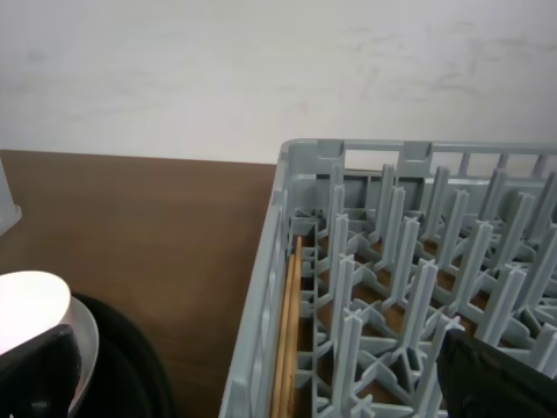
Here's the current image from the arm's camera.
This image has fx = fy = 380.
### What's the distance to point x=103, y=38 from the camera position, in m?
~0.576 meters.

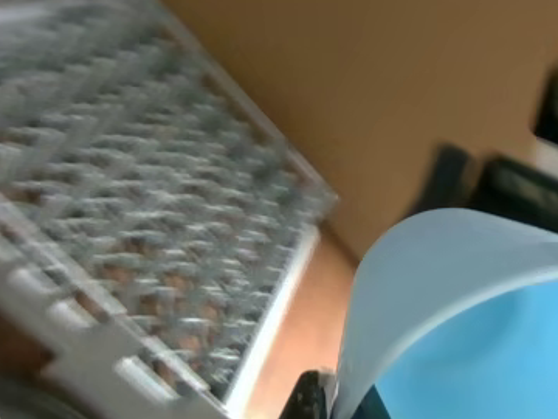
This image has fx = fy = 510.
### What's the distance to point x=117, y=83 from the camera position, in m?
~0.723 meters.

